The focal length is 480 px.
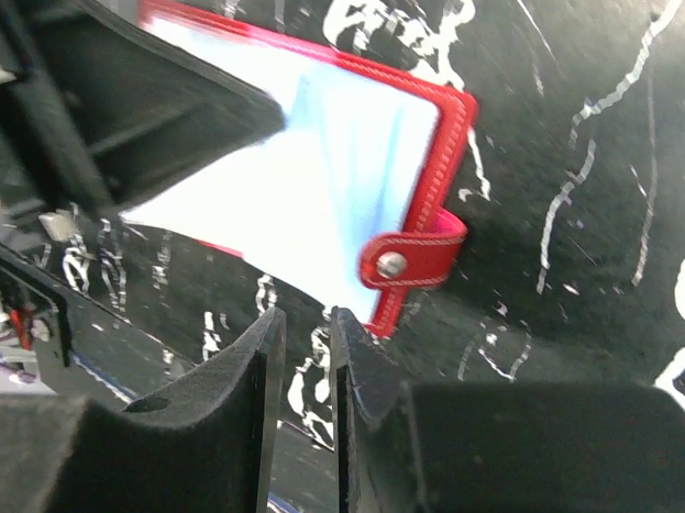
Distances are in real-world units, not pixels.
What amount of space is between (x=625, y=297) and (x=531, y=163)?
0.178ft

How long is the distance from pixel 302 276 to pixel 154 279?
11.7 centimetres

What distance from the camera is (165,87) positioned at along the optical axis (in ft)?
0.536

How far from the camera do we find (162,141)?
170 millimetres

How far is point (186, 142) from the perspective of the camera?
0.176 m

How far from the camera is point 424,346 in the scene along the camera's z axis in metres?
0.205

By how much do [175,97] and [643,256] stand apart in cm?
16.5

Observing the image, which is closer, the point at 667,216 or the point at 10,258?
the point at 667,216

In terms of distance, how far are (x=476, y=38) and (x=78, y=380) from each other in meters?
0.392

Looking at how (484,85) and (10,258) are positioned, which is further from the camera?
(10,258)

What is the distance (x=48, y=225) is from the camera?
13.7 centimetres

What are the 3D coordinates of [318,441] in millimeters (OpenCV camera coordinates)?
(-13, 101, 258)

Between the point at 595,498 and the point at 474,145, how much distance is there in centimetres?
15.3

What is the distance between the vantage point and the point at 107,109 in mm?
155

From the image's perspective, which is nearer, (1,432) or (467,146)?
(1,432)

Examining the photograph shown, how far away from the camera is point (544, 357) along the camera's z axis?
0.180m

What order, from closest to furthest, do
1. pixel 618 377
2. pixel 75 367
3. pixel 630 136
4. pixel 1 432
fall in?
pixel 1 432 < pixel 630 136 < pixel 618 377 < pixel 75 367

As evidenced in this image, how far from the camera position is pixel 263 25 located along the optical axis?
0.646 ft

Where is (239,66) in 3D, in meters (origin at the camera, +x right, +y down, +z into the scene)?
(-0.045, -0.082, 0.205)

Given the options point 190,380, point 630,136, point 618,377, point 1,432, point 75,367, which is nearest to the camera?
point 1,432

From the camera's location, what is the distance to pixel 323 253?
0.215 meters

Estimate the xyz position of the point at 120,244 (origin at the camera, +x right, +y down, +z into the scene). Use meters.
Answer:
(-0.141, -0.008, 0.298)

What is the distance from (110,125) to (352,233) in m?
0.100
